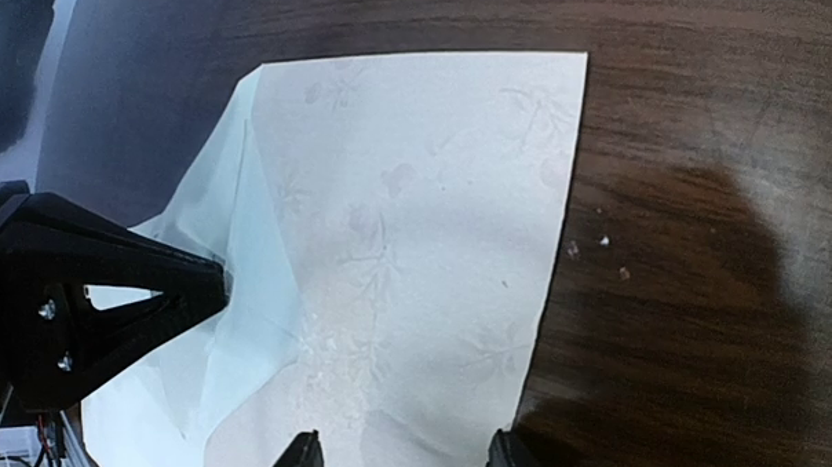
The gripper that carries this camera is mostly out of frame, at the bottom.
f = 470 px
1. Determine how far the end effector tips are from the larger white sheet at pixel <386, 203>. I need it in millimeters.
62 mm
